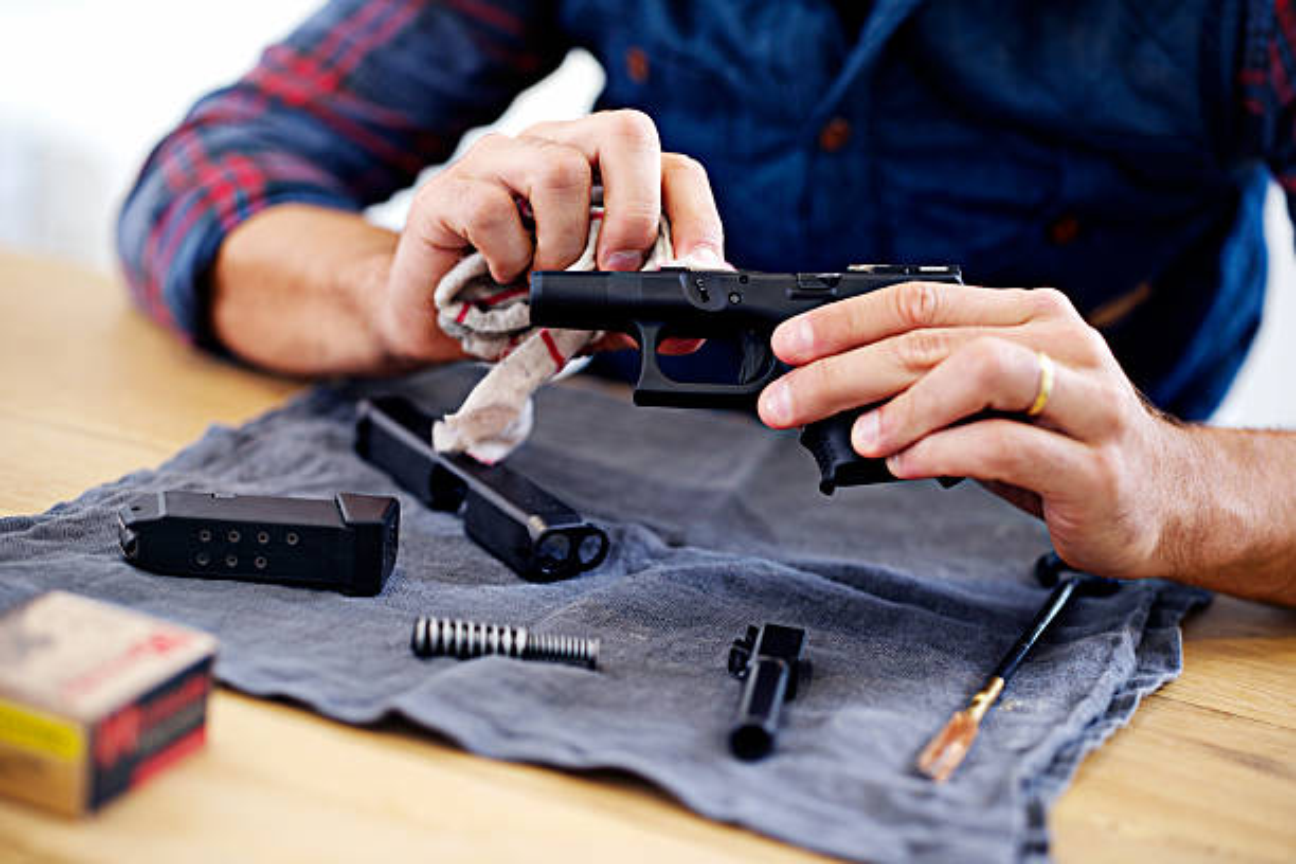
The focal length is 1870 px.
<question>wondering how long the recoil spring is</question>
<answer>About 61 mm</answer>
